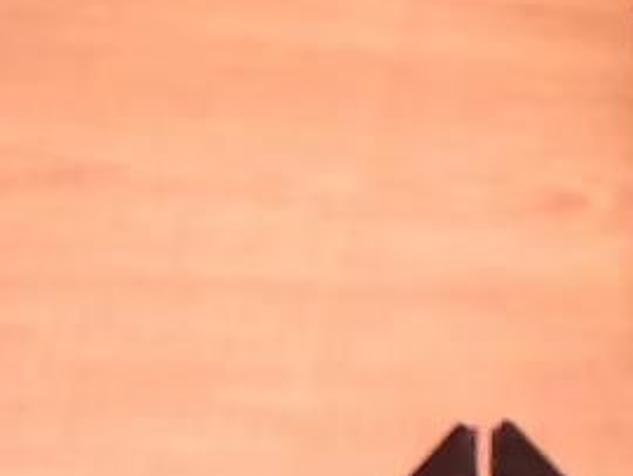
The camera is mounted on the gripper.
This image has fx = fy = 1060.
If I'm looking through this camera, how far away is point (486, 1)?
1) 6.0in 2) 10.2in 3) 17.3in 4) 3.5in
3
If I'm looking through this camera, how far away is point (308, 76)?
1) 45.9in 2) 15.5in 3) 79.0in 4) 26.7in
2
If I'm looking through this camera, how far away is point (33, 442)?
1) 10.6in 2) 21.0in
1
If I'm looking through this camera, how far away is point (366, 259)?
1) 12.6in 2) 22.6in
1
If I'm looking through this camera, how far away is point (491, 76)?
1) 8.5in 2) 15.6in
2
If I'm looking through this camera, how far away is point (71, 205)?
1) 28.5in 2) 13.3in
2
